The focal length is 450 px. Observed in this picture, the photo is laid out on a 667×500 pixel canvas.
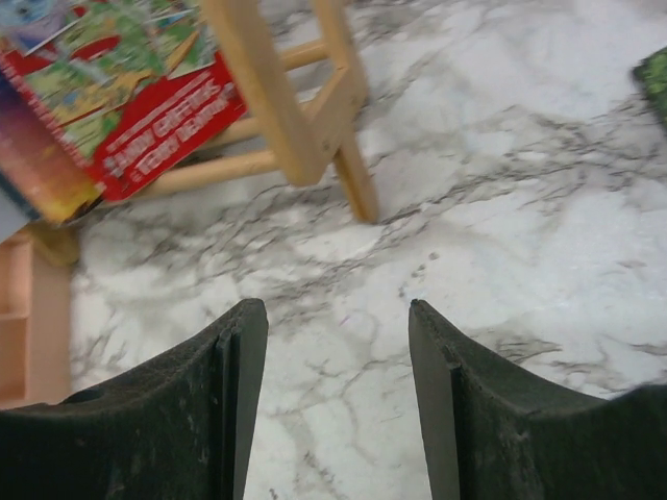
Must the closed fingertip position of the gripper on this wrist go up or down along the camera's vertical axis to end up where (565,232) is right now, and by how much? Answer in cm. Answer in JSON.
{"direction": "up", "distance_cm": 3.1}

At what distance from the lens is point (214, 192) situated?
16.40 inches

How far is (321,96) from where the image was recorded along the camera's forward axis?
0.28m

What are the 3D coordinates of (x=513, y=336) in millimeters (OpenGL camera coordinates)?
(119, -58, -294)

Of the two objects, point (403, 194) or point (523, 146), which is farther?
point (403, 194)

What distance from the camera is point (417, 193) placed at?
332 mm

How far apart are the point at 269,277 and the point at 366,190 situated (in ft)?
0.39

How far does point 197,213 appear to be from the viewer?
0.42m

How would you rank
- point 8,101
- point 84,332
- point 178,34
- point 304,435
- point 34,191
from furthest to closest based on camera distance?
1. point 84,332
2. point 304,435
3. point 178,34
4. point 34,191
5. point 8,101

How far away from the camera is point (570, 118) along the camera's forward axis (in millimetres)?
290

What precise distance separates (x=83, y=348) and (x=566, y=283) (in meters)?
0.46

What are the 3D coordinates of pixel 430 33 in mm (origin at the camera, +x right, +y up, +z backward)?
(74, 163, -338)

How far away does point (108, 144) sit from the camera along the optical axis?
0.30 meters

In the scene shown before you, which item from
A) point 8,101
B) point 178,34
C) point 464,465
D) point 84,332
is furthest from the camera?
point 84,332

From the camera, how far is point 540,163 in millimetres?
296

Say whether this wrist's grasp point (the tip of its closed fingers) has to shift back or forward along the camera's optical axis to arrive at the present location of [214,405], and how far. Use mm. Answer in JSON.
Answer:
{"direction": "back", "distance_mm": 54}

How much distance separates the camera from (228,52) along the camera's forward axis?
20.5 centimetres

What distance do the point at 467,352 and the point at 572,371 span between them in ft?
0.74

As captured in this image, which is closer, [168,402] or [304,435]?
[168,402]

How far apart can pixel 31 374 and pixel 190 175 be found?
29.8 centimetres

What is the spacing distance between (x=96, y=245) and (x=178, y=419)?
463 millimetres

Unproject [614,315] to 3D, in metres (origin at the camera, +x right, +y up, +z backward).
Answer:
(0.173, -0.040, -0.269)

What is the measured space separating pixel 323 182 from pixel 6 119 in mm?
209

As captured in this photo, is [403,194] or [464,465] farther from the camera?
[403,194]

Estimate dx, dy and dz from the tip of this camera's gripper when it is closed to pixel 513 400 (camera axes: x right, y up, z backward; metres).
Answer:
(0.026, -0.003, 0.083)

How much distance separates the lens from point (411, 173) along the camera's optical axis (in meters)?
0.34

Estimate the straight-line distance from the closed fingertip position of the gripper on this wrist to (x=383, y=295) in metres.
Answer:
0.19
